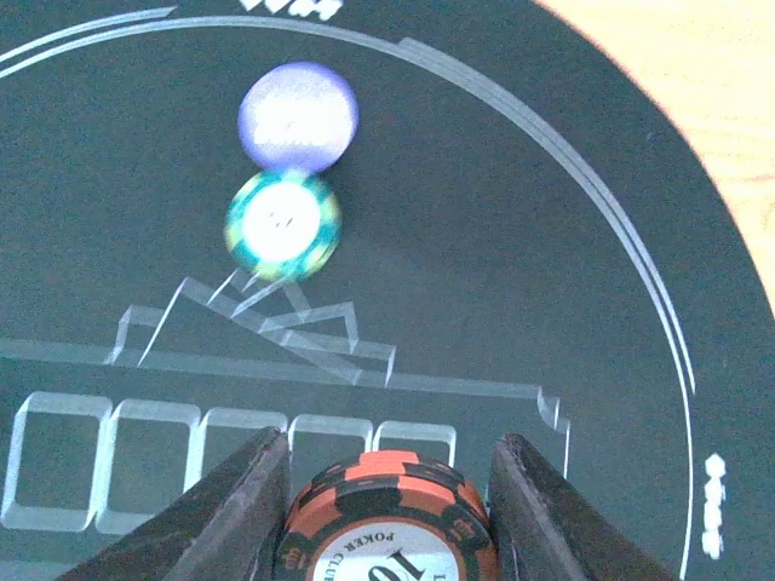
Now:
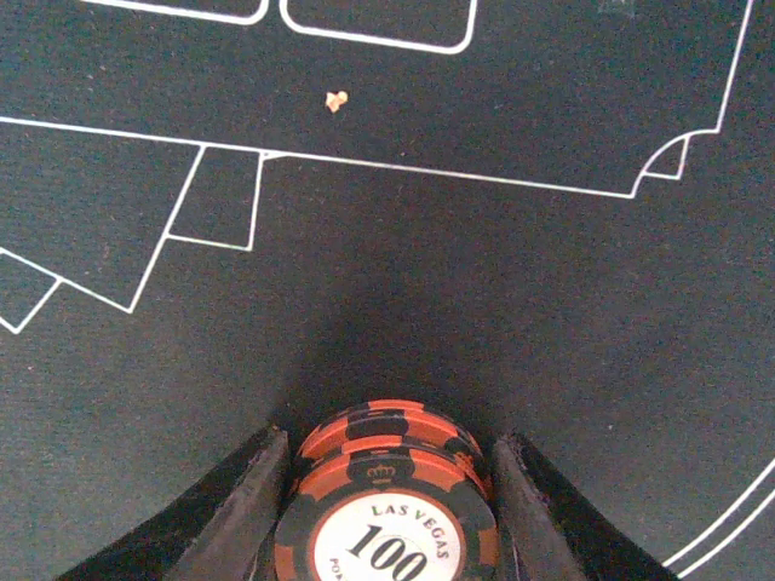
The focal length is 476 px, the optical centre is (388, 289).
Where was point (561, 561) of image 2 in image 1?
on the gripper
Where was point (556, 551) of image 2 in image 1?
on the gripper
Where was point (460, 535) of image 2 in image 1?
moved
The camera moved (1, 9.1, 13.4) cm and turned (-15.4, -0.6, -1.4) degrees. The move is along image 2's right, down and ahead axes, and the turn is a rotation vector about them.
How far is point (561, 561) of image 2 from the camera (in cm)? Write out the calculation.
Same point in image 1: it moves with the camera, so can't triangulate
Depth ≈ 5.6 cm
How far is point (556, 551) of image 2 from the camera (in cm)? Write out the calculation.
Same point in image 1: it moves with the camera, so can't triangulate
Depth ≈ 5.7 cm
